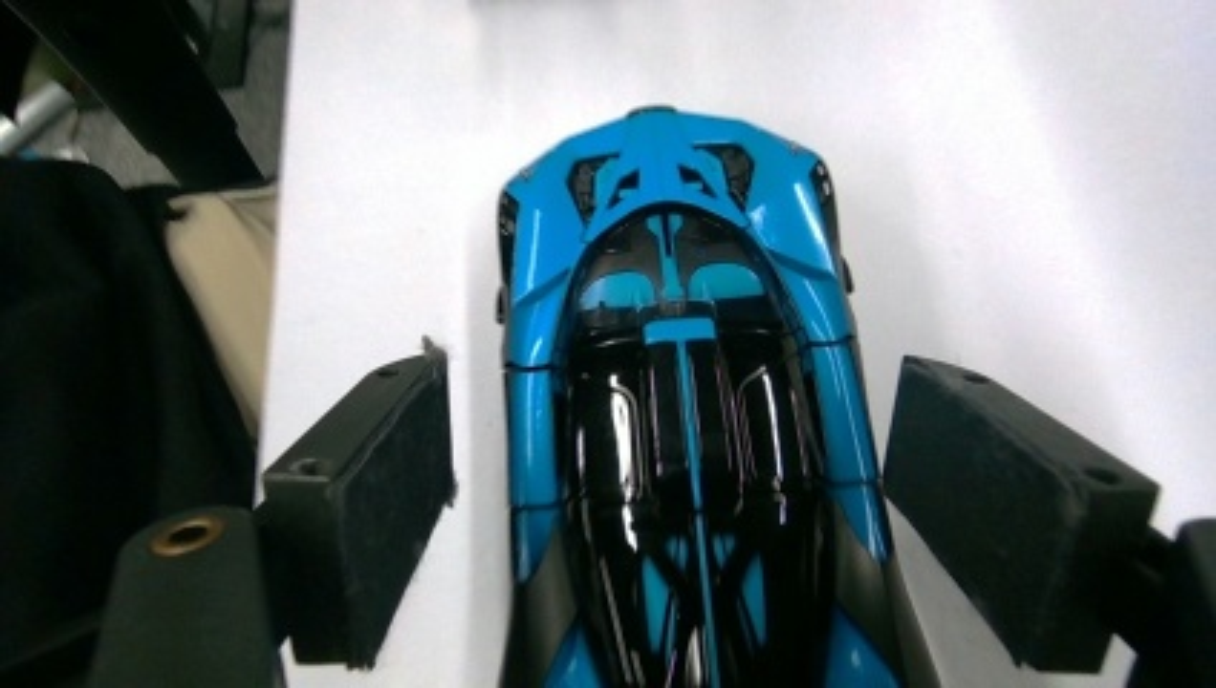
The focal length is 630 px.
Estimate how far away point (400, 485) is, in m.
0.07
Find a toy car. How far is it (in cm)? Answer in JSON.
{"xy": [706, 571], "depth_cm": 9.5}
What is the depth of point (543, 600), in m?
0.10
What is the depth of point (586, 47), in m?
0.17
